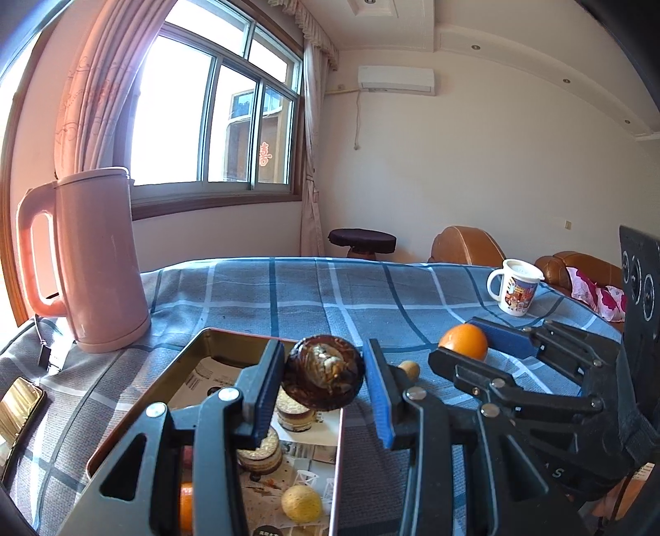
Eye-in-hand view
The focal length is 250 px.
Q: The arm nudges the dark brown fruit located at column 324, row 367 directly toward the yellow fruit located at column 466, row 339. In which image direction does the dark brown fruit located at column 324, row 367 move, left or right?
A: right
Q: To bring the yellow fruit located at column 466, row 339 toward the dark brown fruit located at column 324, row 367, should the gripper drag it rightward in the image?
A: no
